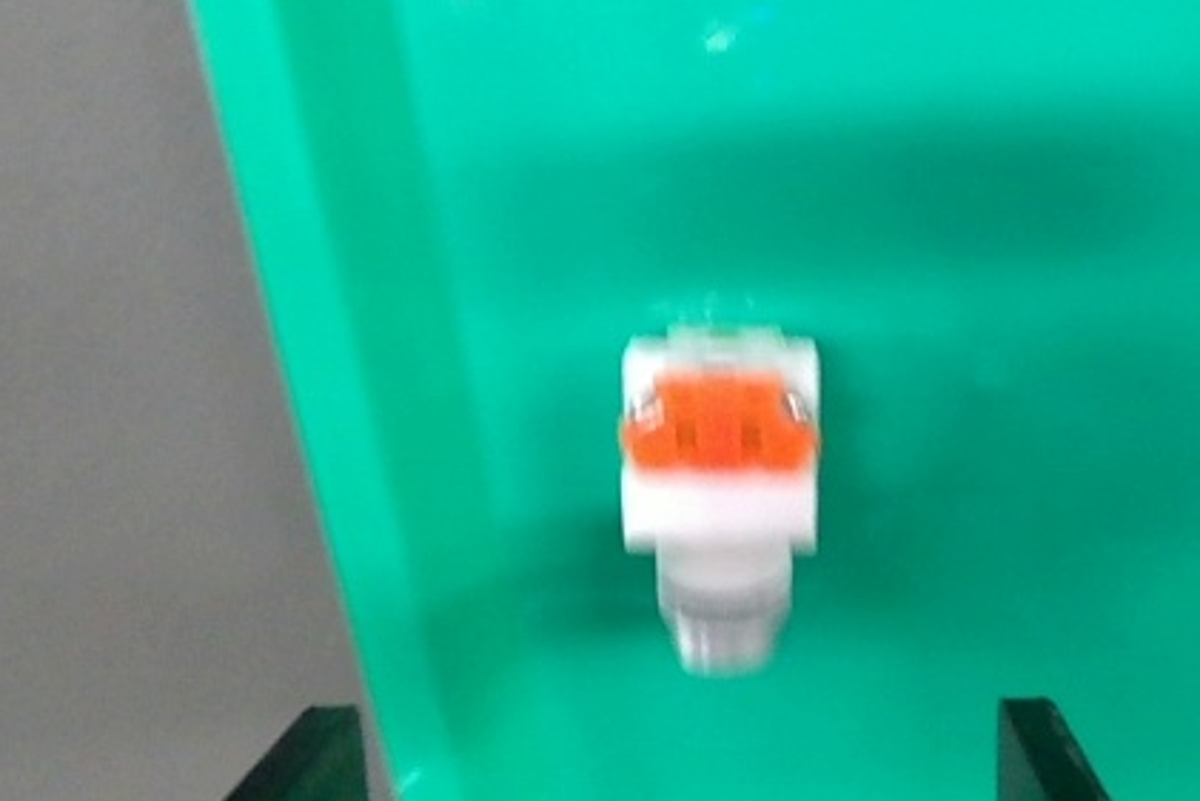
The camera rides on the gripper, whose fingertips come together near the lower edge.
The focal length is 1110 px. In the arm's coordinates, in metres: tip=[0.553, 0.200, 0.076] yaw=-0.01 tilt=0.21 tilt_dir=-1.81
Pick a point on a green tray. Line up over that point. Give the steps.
Green tray: at (1141, 55)
Where the gripper would land: (715, 594)
Error right in the picture ≈ 0.082 m
Error up in the picture ≈ 0.100 m
Picture right, in the arm's axes = (cos(yaw), sin(yaw)) = (cos(-0.01), sin(-0.01)) = (1.000, -0.010)
Picture up, in the arm's axes = (-sin(yaw), cos(yaw)) = (0.010, 1.000)
Move = error right · picture right + error up · picture up = 0.082 · (1.000, -0.010) + 0.100 · (0.010, 1.000) = (0.083, 0.099) m
New position = tip + move = (0.553, 0.200) + (0.083, 0.099) = (0.636, 0.299) m
Distance to move = √(0.083² + 0.099²) = 0.129 m
Lined up already (within 0.02 m)? 0.129 ≥ 0.02, so no
